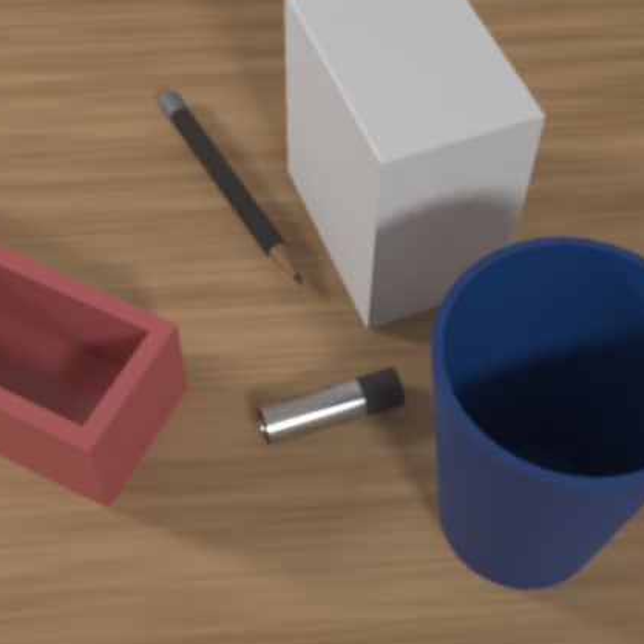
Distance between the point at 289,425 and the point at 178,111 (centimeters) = 15.5cm
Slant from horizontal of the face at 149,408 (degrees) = 90 deg
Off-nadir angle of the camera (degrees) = 33 deg
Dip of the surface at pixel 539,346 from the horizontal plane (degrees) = 83 deg
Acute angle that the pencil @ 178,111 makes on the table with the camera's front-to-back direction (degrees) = 32 deg
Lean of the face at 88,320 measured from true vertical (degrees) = 0 deg
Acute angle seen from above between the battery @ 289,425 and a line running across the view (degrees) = 19 deg
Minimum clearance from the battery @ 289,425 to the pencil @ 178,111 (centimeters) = 4.7cm
